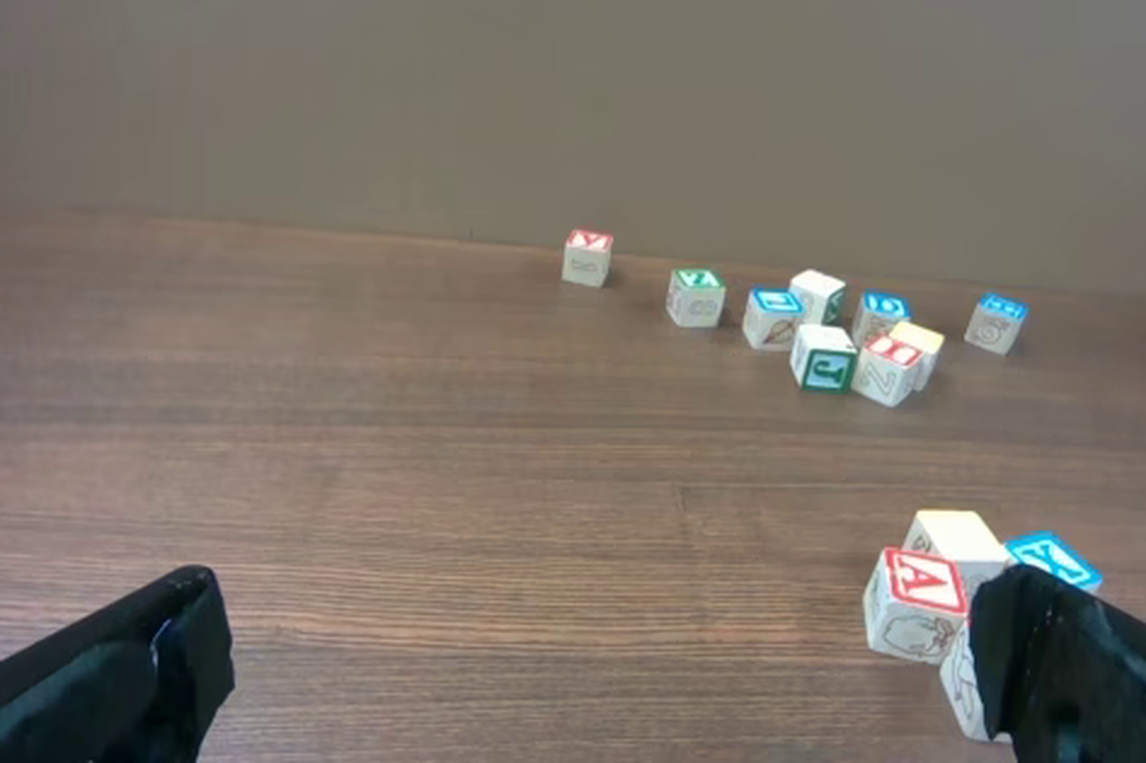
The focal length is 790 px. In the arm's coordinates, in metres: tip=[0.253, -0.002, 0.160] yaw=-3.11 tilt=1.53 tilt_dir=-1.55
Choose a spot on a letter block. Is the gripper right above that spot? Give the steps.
Letter block: at (921, 594)
Spot straight below the gripper: below the picture
Offset right in the picture ≈ 0.136 m
Offset up in the picture ≈ 0.148 m
Picture right, in the arm's axes = (cos(yaw), sin(yaw)) = (cos(-3.11), sin(-3.11)) = (-1.000, -0.032)
Picture up, in the arm's axes = (-sin(yaw), cos(yaw)) = (0.032, -1.000)
Move = offset right · picture right + offset up · picture up = 0.136 · (-1.000, -0.032) + 0.148 · (0.032, -1.000) = (-0.131, -0.152) m
Target = tip + move = (0.253, -0.002) + (-0.131, -0.152) = (0.122, -0.154) m
Length of the move = √((-0.131)² + (-0.152)²) = 0.201 m
Lined up (within 0.02 m)? 0.201 ≥ 0.02, so no
